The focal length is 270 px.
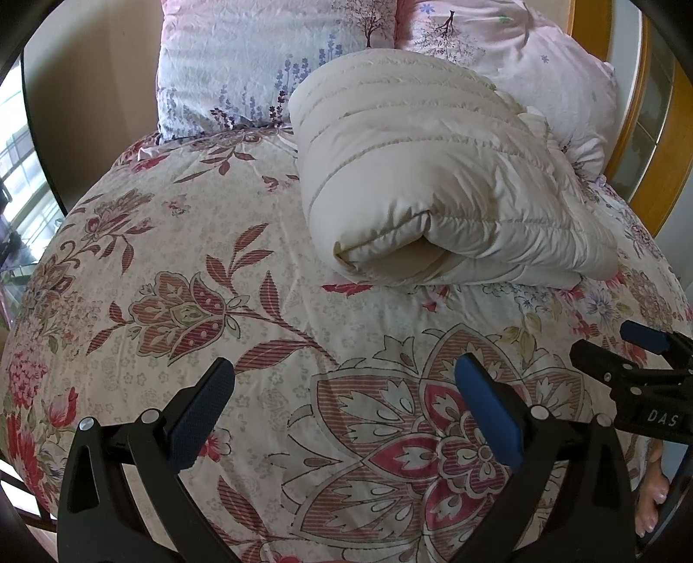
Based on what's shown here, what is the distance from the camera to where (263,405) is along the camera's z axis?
0.381ft

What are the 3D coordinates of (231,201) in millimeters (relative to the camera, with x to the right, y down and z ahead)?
(-106, -76, 227)

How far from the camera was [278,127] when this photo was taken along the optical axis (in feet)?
1.128

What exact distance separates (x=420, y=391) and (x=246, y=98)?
1.328 feet

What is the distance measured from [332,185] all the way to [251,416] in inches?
4.56

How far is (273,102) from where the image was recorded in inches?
12.13

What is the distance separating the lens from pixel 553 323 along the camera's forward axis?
15.3cm

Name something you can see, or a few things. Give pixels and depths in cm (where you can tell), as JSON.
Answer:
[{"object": "cream quilted padded coat", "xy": [433, 182], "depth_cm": 9.9}, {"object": "floral bedspread", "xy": [217, 303], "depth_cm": 15.6}, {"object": "window", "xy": [17, 173]}]

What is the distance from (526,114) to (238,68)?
0.370 metres

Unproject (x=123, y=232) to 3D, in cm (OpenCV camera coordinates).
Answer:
(-22.8, -5.2, 20.3)

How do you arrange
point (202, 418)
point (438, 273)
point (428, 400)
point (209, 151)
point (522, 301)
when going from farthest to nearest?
point (209, 151) > point (522, 301) > point (438, 273) > point (428, 400) > point (202, 418)

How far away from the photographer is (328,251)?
0.113 meters

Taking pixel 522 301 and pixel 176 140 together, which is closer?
pixel 522 301

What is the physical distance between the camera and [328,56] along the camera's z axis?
0.269m

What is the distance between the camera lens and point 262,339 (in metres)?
0.140

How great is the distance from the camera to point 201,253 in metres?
0.184

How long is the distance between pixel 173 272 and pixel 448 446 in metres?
0.208

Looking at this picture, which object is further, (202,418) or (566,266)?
(566,266)
